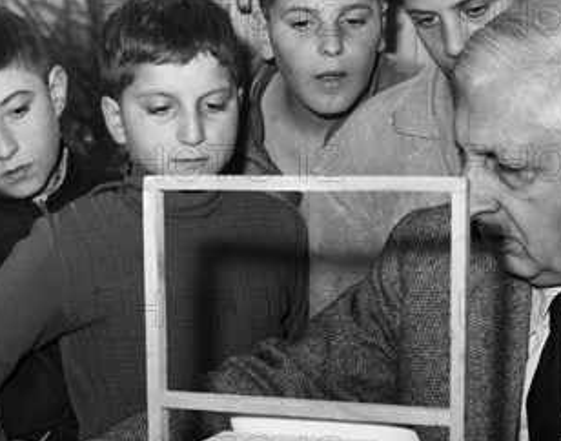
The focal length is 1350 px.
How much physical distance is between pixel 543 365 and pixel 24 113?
1484 millimetres

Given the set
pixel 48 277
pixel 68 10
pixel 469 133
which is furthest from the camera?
pixel 68 10

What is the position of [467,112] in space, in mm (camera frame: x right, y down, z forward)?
(298, -173, 2161)

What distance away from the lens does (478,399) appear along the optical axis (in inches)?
87.5

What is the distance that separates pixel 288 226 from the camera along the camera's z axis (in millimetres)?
2908

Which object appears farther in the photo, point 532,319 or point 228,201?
point 228,201

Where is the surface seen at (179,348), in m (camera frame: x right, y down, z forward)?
(-0.21, 0.26, 2.72)

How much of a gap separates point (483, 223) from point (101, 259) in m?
0.83

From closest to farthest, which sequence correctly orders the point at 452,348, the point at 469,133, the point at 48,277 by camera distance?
the point at 452,348
the point at 469,133
the point at 48,277

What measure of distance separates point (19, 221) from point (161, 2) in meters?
0.66

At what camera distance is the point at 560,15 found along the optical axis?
2129 millimetres

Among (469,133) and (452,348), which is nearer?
(452,348)

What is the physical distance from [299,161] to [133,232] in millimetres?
629

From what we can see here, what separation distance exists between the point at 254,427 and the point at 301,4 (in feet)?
5.15

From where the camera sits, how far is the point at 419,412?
1626 mm

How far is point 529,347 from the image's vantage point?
228 cm

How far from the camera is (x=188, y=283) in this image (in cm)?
274

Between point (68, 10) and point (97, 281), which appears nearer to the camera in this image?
point (97, 281)

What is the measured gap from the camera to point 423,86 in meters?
3.03

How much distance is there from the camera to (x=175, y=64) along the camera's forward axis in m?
2.81

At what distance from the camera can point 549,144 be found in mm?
2124

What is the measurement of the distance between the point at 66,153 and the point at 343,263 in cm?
73

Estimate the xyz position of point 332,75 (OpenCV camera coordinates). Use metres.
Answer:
(0.12, -0.34, 3.16)
